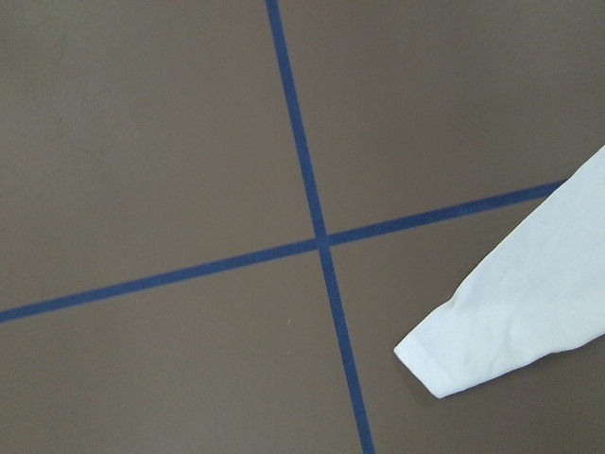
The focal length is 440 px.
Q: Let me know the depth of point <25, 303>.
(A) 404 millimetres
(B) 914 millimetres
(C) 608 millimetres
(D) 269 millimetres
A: A
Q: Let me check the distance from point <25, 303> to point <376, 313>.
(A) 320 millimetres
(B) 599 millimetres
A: A
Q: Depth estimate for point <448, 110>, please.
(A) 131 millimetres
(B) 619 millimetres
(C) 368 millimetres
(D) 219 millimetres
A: C
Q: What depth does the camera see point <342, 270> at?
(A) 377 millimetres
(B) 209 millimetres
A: A
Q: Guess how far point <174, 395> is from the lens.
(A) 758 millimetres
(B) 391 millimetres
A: B
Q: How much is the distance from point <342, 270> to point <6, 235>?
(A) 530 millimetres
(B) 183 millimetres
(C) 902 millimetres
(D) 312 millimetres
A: D
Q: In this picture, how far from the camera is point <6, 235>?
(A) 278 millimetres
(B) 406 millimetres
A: B
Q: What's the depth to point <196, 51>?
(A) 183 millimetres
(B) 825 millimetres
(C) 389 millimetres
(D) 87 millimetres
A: C
